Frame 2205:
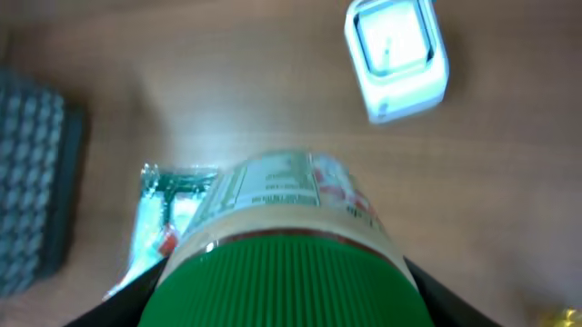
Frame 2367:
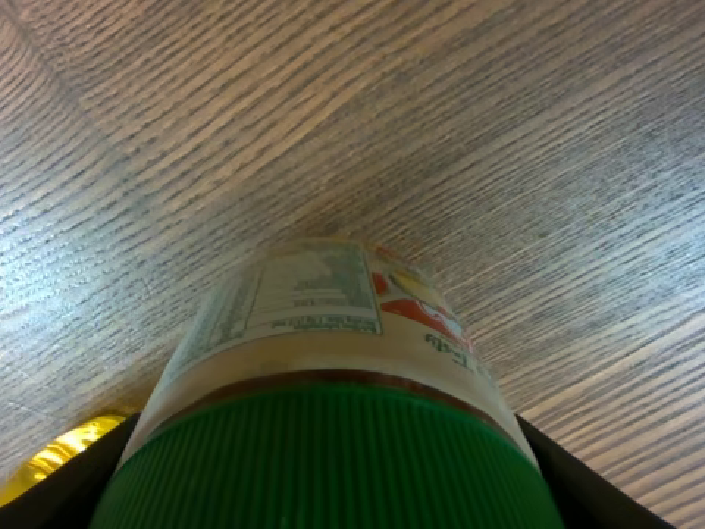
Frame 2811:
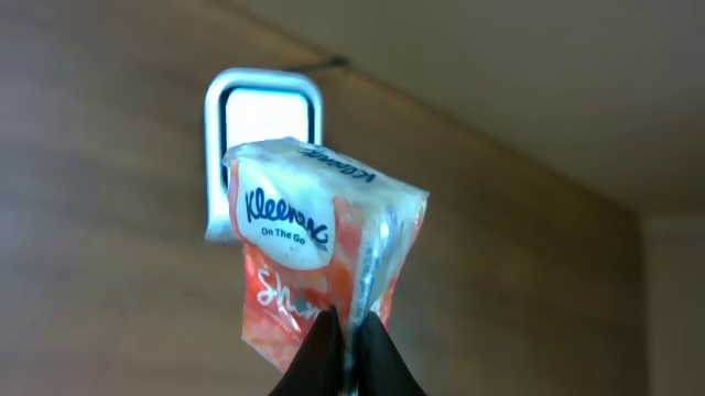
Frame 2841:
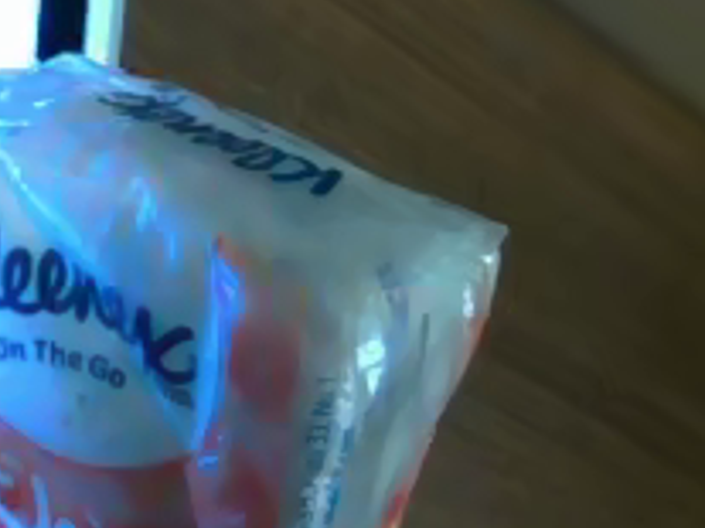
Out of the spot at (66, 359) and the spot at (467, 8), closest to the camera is the spot at (66, 359).
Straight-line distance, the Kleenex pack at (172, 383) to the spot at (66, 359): 12 millimeters.
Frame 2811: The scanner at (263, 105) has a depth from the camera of 265 millimeters.
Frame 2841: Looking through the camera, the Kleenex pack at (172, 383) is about 92 millimeters away.
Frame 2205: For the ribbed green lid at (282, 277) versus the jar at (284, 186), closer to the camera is the ribbed green lid.
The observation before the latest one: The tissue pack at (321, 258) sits 95 millimeters from the camera.
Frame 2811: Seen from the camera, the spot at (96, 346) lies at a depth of 261 millimeters.
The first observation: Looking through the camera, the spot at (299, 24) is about 448 millimeters away.
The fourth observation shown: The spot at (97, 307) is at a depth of 95 millimeters.
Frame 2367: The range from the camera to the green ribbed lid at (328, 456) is 56 millimeters.
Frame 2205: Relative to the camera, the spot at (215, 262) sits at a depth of 63 millimeters.
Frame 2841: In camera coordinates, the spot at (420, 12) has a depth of 309 millimeters.
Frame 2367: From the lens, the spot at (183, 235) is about 147 millimeters away.
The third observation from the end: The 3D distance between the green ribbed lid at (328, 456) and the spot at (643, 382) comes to 156 millimeters.
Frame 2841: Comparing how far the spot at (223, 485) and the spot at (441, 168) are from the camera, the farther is the spot at (441, 168).
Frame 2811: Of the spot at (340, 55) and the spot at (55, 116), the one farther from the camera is the spot at (340, 55).
